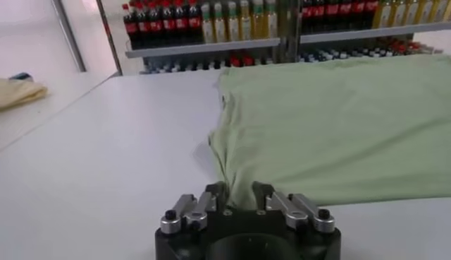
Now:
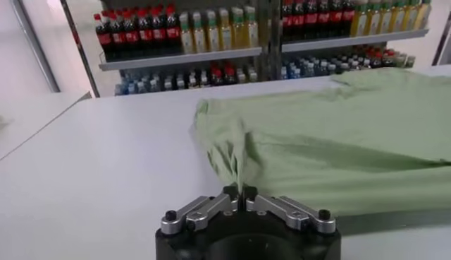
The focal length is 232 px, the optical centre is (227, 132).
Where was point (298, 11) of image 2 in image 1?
[318, 2]
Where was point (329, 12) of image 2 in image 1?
[351, 2]
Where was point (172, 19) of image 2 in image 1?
[194, 9]
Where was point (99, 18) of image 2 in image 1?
[126, 8]
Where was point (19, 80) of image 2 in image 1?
[53, 67]
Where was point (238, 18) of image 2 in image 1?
[258, 9]
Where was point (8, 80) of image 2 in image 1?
[44, 66]
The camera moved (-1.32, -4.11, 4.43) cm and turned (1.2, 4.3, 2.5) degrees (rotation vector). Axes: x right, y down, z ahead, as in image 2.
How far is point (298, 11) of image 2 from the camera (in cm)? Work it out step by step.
Match in image 1: (318, 2)
Lens distortion: small
Corrected for the turn = (318, 2) rotated by (-1.2, -4.3, -2.5) degrees = (292, 8)
Shift in x = 292 − 298 = -6 px, too small to triangulate
Depth ≈ 122.5 cm
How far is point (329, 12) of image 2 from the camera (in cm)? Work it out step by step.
Match in image 1: (351, 2)
Lens distortion: small
Corrected for the turn = (351, 2) rotated by (-1.2, -4.3, -2.5) degrees = (323, 8)
Shift in x = 323 − 329 = -6 px, too small to triangulate
Depth ≈ 123.7 cm
